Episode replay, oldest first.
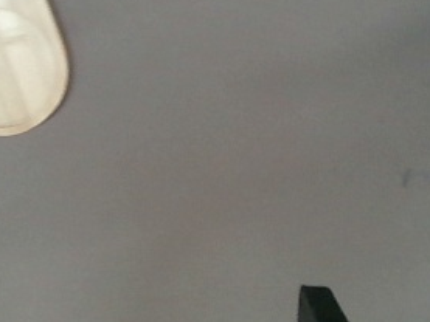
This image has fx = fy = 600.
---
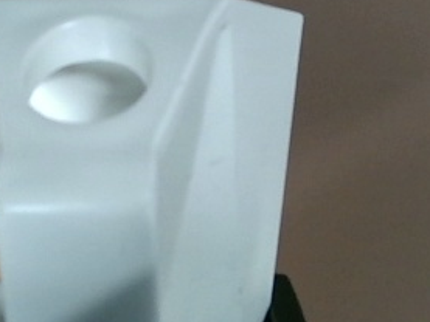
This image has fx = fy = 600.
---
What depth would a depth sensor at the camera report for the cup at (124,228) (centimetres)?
10.4 centimeters, roughly.
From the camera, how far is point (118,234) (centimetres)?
About 10.4 centimeters from the camera.
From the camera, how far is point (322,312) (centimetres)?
About 41.9 centimeters from the camera.
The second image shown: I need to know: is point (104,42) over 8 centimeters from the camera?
yes
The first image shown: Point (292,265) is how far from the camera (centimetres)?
Depth: 65.8 centimeters.
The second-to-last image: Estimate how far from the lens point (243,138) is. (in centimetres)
Roughly 60.9 centimeters.
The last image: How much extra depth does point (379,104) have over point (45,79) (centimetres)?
26.7 centimeters.
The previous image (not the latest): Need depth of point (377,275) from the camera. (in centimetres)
The depth is 66.8 centimeters.
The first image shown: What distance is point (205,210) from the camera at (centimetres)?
Around 63.2 centimeters.
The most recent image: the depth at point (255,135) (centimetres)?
Depth: 14.8 centimeters.
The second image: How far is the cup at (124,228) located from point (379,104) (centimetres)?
approx 31.9 centimeters
